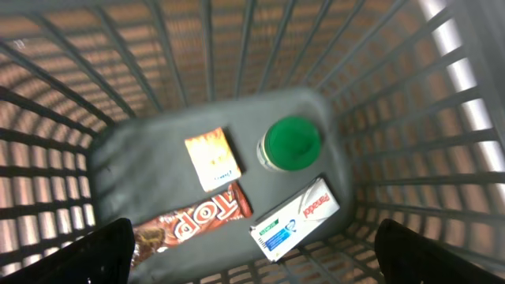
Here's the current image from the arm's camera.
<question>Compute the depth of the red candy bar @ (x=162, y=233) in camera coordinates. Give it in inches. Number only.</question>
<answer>13.0</answer>
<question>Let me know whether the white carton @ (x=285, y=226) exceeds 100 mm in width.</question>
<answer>nope</answer>
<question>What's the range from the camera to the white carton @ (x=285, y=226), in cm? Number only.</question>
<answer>33.6</answer>
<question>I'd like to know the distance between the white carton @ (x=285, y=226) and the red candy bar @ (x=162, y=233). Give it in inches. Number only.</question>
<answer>6.3</answer>
